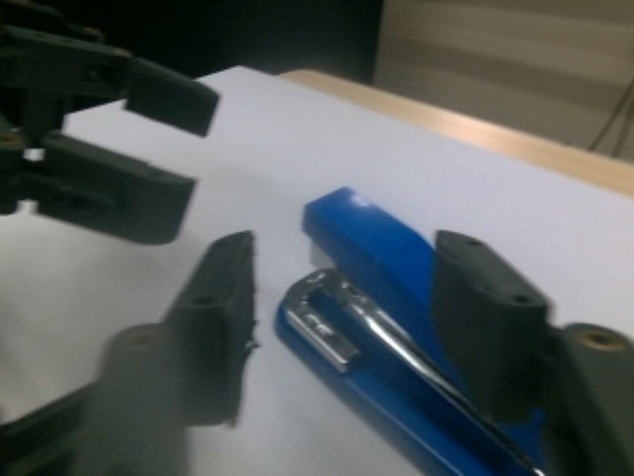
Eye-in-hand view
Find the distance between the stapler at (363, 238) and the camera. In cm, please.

15.3 cm

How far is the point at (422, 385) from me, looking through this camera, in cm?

15.0 cm

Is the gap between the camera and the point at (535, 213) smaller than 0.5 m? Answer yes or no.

yes

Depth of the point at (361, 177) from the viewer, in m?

0.298 m

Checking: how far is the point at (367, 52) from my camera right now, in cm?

120.2 cm

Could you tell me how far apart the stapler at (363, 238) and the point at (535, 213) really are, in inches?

6.3 in

